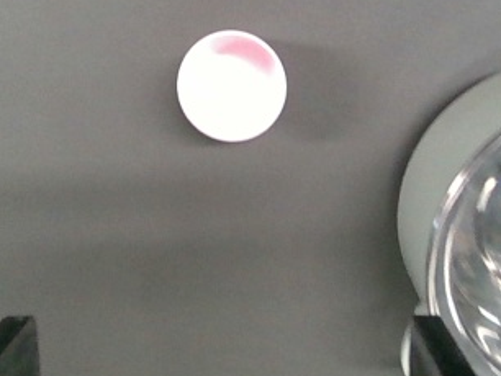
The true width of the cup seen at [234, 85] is 8.7 centimeters.
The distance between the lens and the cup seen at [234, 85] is 50.5 centimeters.
